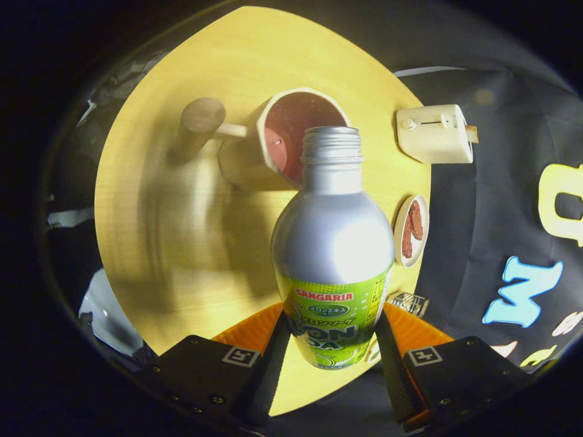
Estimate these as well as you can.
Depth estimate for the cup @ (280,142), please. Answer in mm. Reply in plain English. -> It's about 226 millimeters away.
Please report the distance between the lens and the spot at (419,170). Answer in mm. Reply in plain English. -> It's roughly 461 millimeters from the lens.
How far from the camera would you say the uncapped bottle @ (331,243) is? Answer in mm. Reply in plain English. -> That's 77 millimeters.
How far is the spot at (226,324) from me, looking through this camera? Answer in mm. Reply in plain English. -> The depth is 215 millimeters.
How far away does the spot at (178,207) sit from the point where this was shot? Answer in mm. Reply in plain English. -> I'd say 196 millimeters.
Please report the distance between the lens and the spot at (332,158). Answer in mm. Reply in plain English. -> 79 millimeters, roughly.
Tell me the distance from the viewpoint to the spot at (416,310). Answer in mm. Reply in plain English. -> I'd say 366 millimeters.
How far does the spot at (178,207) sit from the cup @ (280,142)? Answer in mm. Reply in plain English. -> My estimate is 146 millimeters.
